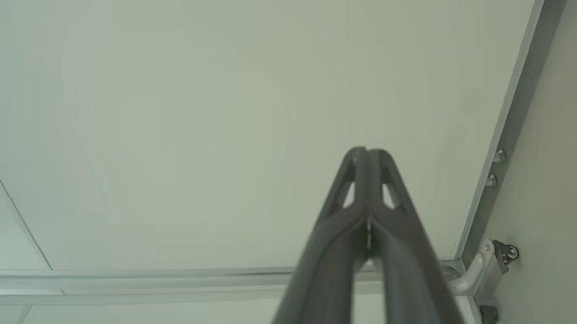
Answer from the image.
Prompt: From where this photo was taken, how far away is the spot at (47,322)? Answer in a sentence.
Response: I'd estimate 41.7 inches.

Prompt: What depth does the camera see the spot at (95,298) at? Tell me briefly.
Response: Around 43.4 inches.

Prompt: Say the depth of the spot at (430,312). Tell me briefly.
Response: 2.4 inches from the camera.

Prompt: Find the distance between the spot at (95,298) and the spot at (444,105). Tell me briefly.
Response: roughly 39.7 inches

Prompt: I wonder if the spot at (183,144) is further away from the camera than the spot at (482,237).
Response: No

